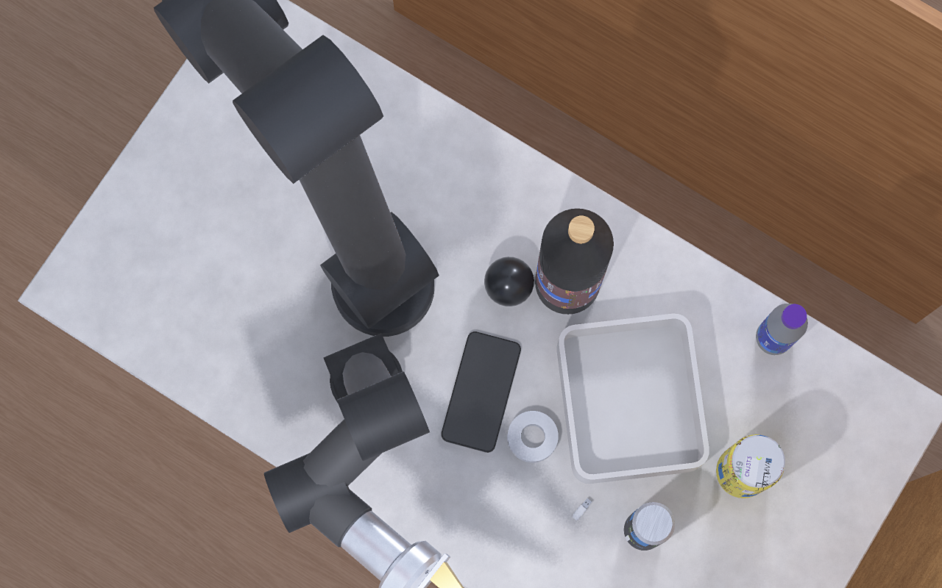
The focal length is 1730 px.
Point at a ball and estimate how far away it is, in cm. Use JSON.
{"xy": [508, 281], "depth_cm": 227.5}
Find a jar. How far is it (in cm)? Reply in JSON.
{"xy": [751, 466], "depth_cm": 215.1}
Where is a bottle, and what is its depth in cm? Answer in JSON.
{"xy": [781, 328], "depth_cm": 220.2}
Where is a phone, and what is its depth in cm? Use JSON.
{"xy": [480, 392], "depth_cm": 230.4}
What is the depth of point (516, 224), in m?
2.358
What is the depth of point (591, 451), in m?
2.293
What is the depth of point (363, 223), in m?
1.981
